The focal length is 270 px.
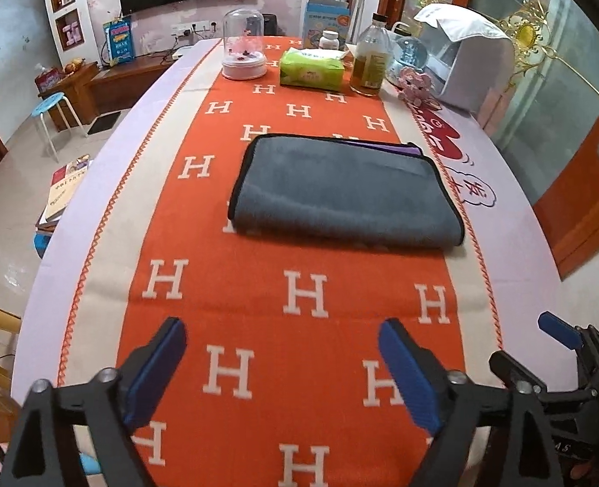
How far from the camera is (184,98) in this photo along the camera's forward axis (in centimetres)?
45.4

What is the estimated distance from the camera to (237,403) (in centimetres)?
19.9

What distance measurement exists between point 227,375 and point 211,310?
2.60 inches

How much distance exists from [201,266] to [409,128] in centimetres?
46.2

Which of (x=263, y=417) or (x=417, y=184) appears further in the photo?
(x=417, y=184)

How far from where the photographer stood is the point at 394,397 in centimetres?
21.4

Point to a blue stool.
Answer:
(47, 105)

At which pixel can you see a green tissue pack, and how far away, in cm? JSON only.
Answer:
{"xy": [312, 69], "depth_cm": 46.7}

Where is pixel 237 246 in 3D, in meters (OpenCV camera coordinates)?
(-0.067, 0.003, 0.284)

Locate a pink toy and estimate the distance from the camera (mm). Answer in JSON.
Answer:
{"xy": [413, 84], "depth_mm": 502}

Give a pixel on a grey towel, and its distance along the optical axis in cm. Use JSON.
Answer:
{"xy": [342, 192], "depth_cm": 32.3}

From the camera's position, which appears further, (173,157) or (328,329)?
(173,157)

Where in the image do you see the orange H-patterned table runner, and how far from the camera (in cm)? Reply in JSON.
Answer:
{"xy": [238, 294], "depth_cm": 25.5}

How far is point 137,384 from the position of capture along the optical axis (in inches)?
2.43

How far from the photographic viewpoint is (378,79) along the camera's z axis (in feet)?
1.584

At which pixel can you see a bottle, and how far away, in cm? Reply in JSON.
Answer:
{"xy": [370, 60], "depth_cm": 44.5}

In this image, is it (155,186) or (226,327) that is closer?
(226,327)

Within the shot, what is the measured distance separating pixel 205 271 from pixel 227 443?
6.82 inches

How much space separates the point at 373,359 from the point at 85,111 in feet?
8.533

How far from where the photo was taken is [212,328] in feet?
0.766

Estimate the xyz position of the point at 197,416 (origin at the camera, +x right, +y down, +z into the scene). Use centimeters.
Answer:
(-8.8, 15.4, 18.6)

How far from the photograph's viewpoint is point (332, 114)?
45.3cm

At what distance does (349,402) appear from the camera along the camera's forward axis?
0.210 metres
